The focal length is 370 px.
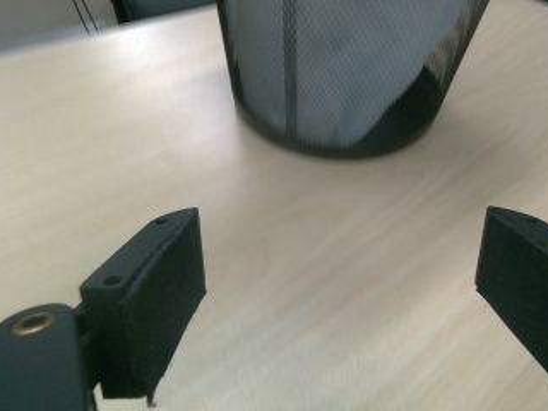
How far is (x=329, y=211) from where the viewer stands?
10.19 inches

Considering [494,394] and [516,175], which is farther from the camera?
[516,175]

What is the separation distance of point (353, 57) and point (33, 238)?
0.23 meters

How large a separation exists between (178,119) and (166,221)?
0.25 meters

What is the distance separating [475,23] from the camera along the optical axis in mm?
246

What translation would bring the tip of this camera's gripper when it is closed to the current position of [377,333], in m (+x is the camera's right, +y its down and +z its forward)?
(0.039, 0.063, 0.090)

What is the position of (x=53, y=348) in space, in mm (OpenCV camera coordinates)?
(-33, 22, 59)

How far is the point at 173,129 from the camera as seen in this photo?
12.56 inches

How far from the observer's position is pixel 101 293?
6.7 cm

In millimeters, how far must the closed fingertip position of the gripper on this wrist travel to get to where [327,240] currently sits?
133

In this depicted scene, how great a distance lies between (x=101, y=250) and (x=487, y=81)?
388mm

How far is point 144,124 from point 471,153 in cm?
27.6

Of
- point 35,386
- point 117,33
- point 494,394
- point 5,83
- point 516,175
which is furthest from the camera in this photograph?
point 117,33

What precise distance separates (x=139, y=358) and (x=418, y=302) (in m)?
0.18

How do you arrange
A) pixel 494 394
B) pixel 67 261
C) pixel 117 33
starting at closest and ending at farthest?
1. pixel 494 394
2. pixel 67 261
3. pixel 117 33

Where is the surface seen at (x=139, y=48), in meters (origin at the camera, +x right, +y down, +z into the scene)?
(-0.142, -0.167, 0.408)

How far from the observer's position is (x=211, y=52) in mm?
404

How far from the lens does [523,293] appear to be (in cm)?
7.8

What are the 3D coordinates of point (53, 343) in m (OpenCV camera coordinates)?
(-0.034, 0.021, 0.060)

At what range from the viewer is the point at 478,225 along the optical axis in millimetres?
249

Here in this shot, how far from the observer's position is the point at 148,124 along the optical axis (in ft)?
1.06

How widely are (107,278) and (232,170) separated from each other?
22.0 centimetres

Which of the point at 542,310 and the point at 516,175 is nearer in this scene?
the point at 542,310

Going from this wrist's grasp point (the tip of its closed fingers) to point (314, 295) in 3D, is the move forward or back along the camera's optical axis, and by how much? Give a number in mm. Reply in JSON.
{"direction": "forward", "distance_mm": 106}

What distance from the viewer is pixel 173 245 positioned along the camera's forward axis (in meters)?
0.08

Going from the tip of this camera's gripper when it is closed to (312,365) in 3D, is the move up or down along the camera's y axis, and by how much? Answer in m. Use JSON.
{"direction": "down", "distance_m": 0.076}

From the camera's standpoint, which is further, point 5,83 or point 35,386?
point 5,83
